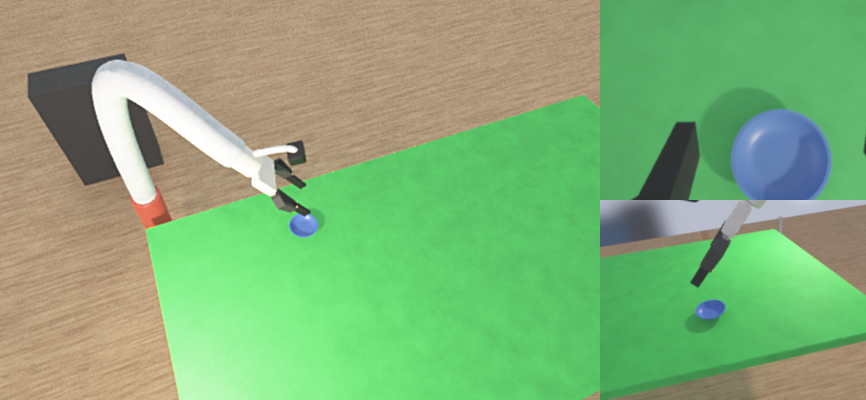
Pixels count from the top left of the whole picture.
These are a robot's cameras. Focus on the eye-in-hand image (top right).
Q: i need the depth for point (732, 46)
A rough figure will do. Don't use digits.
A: Twelve inches.
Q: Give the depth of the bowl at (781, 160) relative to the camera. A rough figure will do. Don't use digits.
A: Eleven inches.
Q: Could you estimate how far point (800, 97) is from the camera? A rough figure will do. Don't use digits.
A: Eleven inches.
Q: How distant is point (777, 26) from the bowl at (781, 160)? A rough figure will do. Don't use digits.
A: Five inches.
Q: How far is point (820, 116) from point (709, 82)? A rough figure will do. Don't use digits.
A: Four inches.
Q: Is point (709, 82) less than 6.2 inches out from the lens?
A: No.
